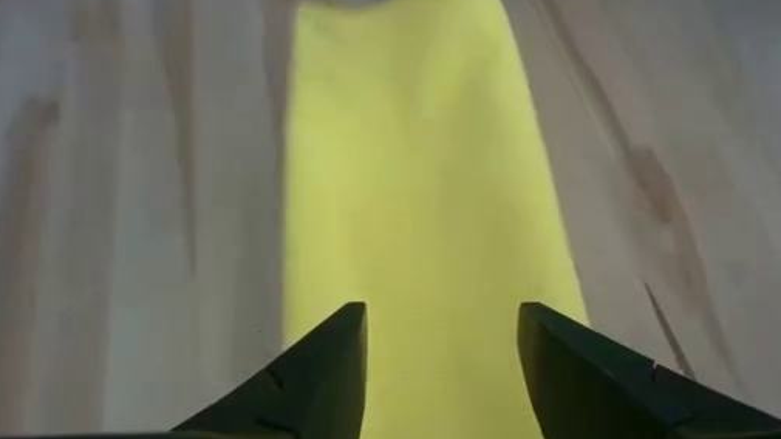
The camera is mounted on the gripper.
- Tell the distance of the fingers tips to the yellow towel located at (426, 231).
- about 9.7 centimetres
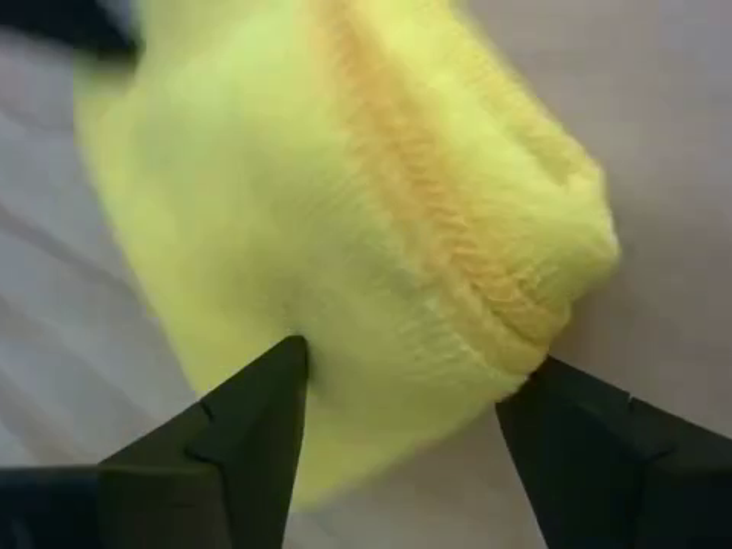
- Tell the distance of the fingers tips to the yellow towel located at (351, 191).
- about 3.9 centimetres
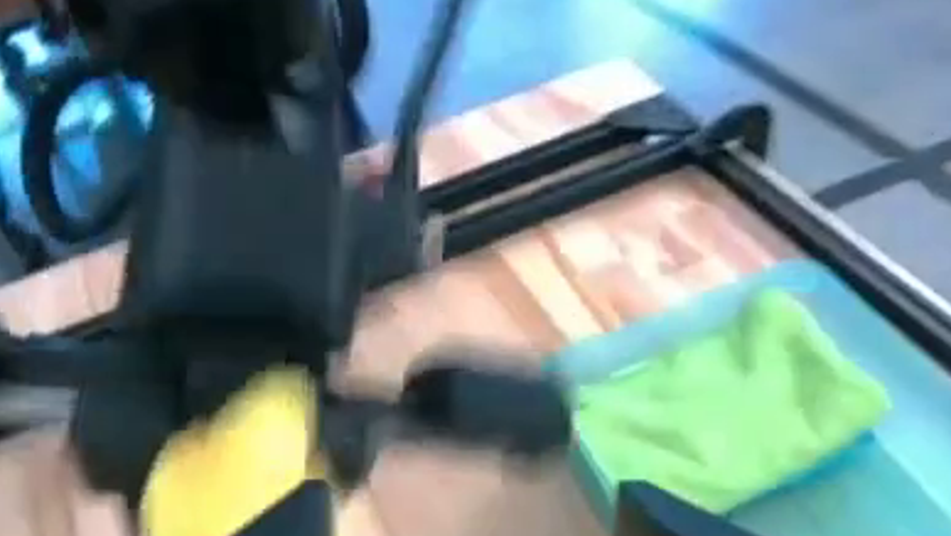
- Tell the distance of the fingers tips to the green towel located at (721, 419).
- about 35.9 centimetres
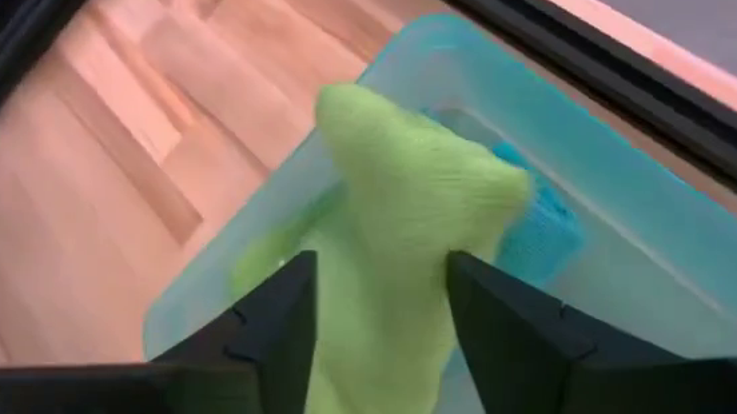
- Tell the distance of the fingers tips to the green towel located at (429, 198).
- about 2.0 centimetres
